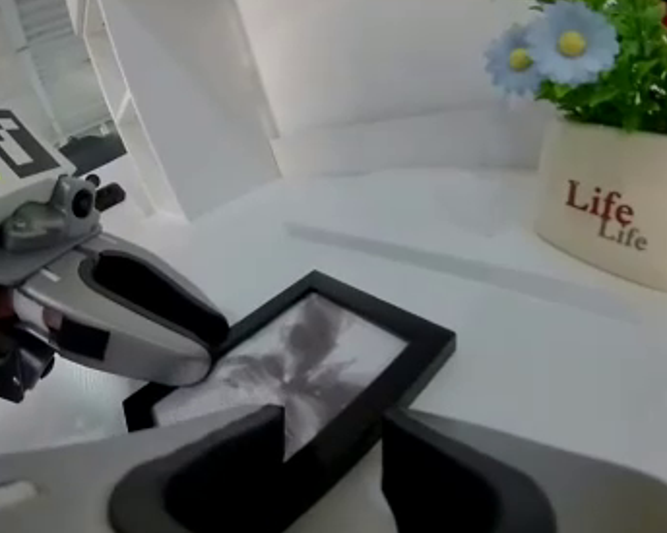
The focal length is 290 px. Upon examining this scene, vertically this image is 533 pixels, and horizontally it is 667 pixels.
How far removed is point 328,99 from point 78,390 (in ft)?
1.686

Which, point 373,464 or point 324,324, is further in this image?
point 324,324

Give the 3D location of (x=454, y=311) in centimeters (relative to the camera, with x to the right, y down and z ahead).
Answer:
(7.2, 2.7, 16.6)

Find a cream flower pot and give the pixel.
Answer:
(633, 225)

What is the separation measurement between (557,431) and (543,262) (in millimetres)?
104

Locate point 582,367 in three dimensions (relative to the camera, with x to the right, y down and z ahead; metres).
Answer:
(0.117, 0.048, 0.109)

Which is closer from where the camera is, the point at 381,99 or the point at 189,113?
the point at 381,99

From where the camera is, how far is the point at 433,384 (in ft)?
0.427

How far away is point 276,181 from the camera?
0.593 m

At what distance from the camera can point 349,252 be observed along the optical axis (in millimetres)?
255

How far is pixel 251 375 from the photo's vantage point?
152 millimetres

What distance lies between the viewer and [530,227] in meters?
0.191

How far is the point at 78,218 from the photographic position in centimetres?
14.1

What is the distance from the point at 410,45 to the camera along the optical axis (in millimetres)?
316

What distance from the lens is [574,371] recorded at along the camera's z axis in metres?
0.110

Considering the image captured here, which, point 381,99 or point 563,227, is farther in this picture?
point 381,99

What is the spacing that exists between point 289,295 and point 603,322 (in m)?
0.191
